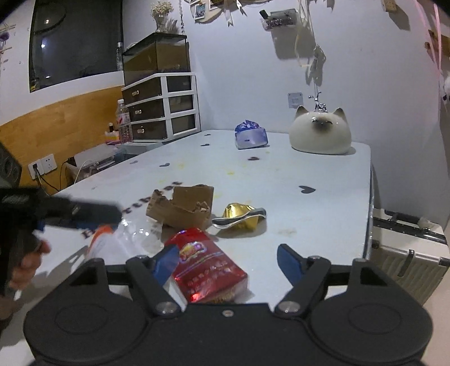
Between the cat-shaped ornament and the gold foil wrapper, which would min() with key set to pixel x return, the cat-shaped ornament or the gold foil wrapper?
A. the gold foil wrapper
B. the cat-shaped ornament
A
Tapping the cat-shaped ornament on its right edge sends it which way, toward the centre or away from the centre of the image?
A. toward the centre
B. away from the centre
A
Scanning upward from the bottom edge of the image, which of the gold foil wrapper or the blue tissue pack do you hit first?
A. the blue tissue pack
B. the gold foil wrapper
B
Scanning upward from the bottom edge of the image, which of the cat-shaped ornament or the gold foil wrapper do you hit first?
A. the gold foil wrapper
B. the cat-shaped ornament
A
